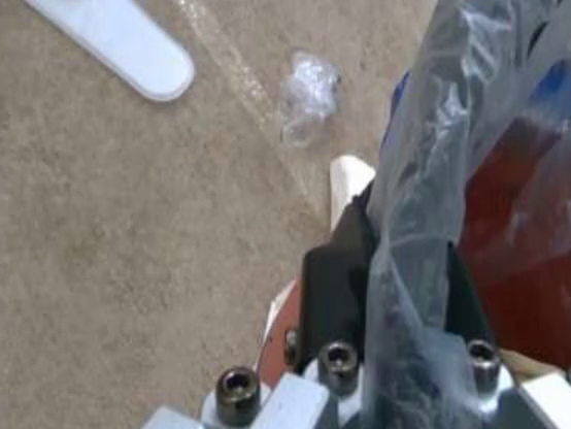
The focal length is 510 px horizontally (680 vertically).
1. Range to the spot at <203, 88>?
Estimated at 65.1 centimeters.
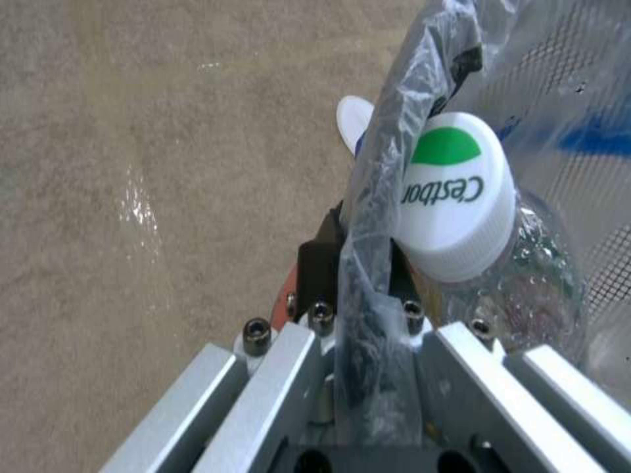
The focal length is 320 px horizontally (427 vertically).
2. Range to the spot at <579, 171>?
Estimated at 17.1 centimeters.
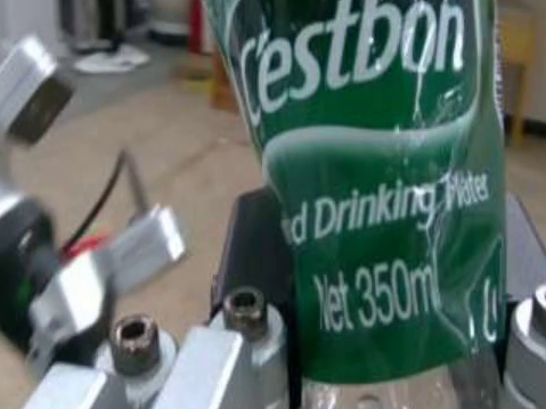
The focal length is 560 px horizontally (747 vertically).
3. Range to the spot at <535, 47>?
Estimated at 219.6 centimeters.
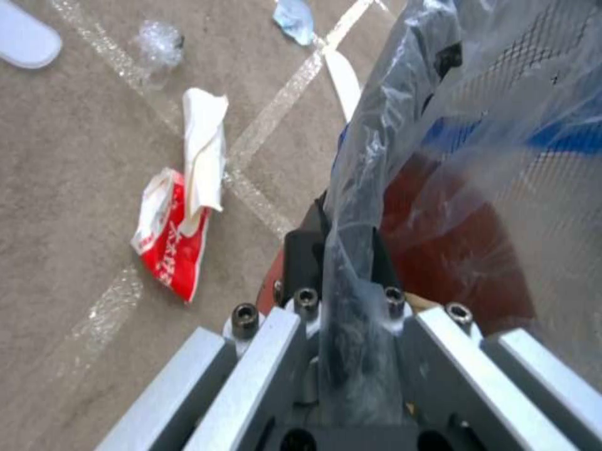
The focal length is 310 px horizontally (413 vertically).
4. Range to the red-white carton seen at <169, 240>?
Estimated at 44.1 centimeters.
